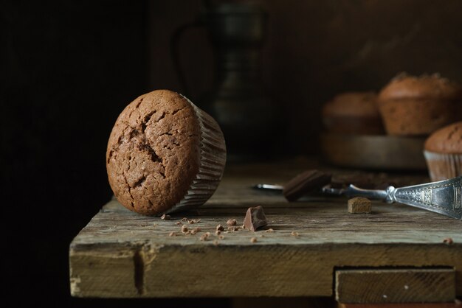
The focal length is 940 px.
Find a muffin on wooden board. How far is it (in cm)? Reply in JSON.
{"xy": [164, 155], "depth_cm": 53.4}
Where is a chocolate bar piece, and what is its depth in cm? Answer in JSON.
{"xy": [305, 184], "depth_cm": 60.7}
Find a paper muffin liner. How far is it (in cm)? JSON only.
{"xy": [206, 163], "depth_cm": 54.2}
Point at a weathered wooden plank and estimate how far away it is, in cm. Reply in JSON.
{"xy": [395, 285], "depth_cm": 48.3}
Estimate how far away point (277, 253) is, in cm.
48.4
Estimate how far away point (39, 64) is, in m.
0.63
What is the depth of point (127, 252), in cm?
48.3
